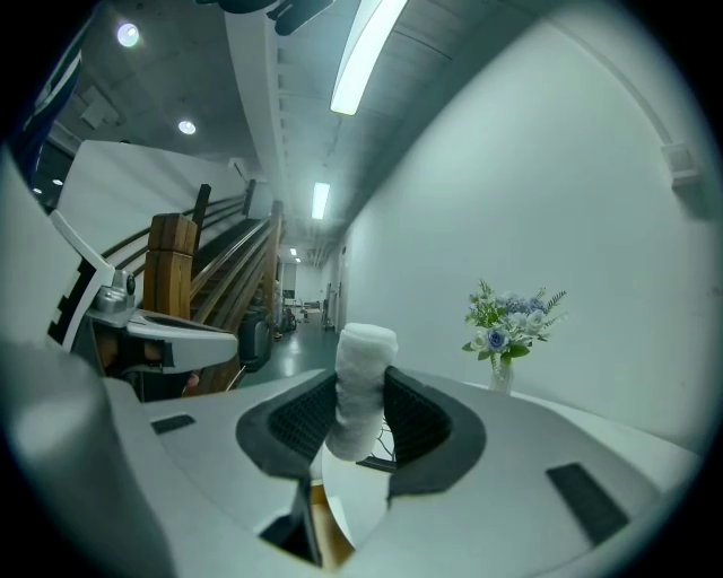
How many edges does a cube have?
12 edges

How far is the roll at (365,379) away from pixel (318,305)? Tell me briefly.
Best guess: 430 cm.

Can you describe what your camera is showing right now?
My gripper is holding a rolled white cloth-like item in a long white-walled room, with a vase of flowers to the right and a wooden staircase to the left.

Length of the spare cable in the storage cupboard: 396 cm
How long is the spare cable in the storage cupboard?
396 cm

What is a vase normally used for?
Holding flowers

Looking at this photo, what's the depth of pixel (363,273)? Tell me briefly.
Approximately 207 cm.

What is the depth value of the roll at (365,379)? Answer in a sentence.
The roll at (365,379) sits about 10 cm away.

